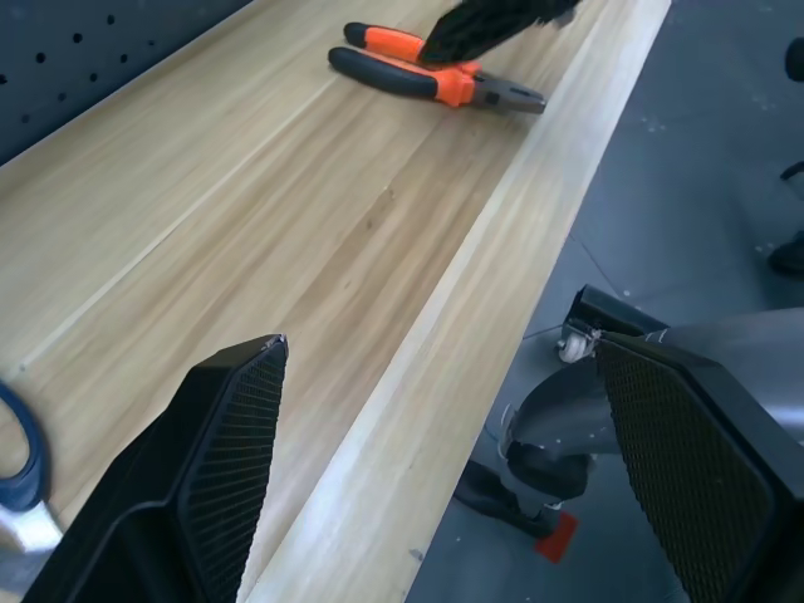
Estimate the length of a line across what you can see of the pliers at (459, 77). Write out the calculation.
Actual span: about 14.2 cm
Edge pixels: (339, 47), (544, 99)
Span in pixels = sqrt((544 - 339)^2 + (99 - 47)^2) = 211 px
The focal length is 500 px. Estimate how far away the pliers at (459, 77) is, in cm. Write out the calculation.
Depth = focal length * actual span / span in pixels = 500 * 14.2 / 211 = 33.6 cm
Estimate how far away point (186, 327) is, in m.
0.226
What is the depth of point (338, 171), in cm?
28.8
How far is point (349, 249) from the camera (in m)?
0.259
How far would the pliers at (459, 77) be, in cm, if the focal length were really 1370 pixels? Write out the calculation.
Depth = focal length * actual span / span in pixels = 1370 * 14.2 / 211 = 92.2 cm
